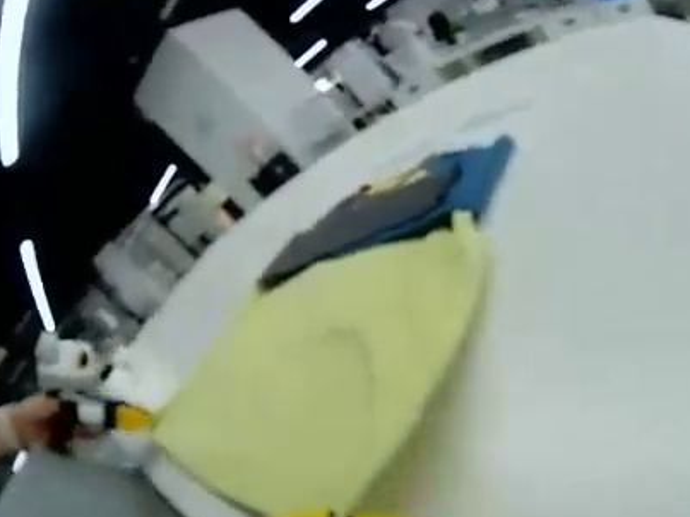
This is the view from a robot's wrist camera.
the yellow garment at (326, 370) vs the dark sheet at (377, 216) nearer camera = The yellow garment.
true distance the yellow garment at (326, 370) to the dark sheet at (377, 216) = 22.1 cm.
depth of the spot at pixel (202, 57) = 254.5 cm.
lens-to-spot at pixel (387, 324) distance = 21.6 cm.
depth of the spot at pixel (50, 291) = 409.3 cm.
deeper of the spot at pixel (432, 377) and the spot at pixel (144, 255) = The spot at pixel (144, 255).
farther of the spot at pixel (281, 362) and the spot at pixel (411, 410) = The spot at pixel (281, 362).
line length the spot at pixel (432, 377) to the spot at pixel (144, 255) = 597.8 cm.
